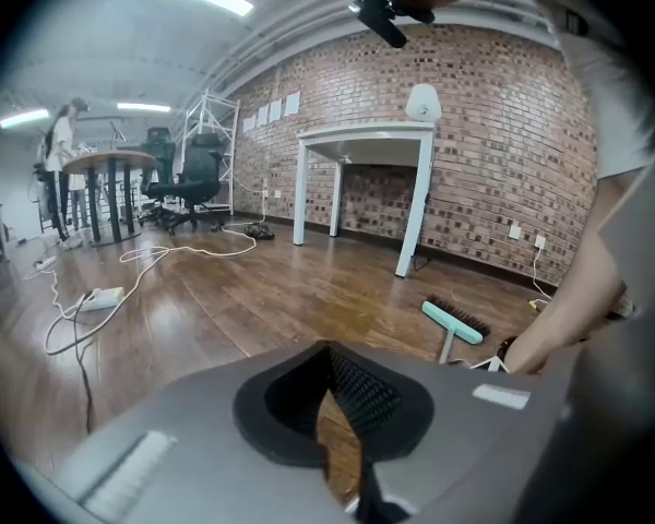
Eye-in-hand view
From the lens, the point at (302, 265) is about 83.3 centimetres away.
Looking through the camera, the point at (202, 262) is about 72.7 centimetres away.
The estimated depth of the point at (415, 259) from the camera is 117.5 centimetres.
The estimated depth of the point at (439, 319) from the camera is 47.7 centimetres.
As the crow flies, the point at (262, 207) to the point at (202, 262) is 161.2 centimetres.
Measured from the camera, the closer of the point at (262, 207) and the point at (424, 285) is the point at (424, 285).
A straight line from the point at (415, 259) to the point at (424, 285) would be 47.4 centimetres long.
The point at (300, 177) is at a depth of 101.9 centimetres.
